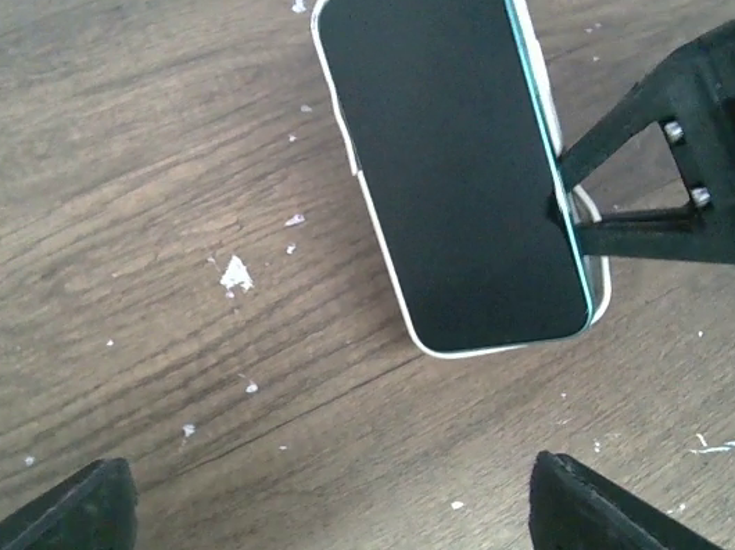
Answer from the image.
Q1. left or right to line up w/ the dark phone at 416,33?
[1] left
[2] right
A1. 2

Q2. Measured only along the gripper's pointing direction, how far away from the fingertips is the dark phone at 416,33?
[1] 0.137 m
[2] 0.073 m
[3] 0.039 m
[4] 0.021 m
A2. 1

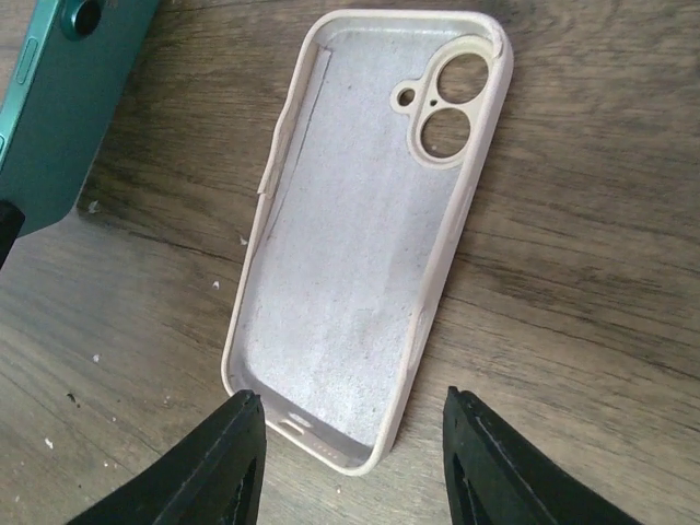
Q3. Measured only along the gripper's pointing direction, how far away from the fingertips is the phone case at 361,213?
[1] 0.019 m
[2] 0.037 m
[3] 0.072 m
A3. 3

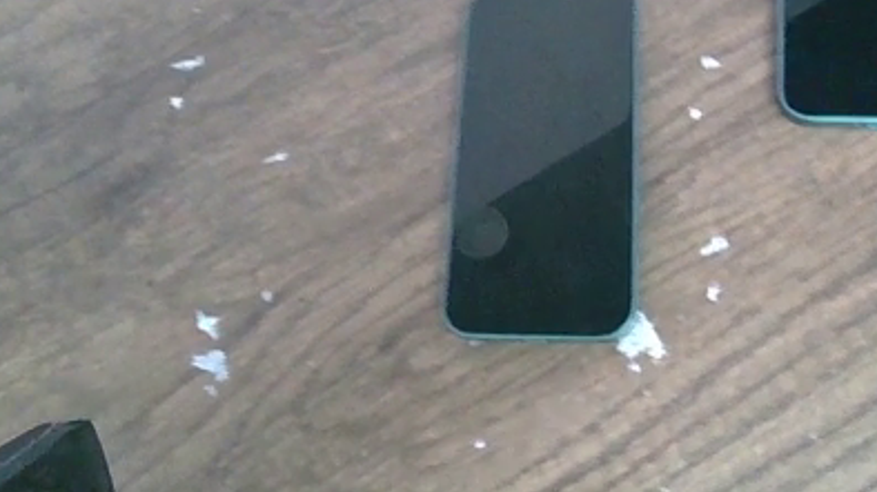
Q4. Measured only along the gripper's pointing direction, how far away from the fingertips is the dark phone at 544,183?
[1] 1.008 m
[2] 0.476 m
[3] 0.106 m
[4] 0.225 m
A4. 4

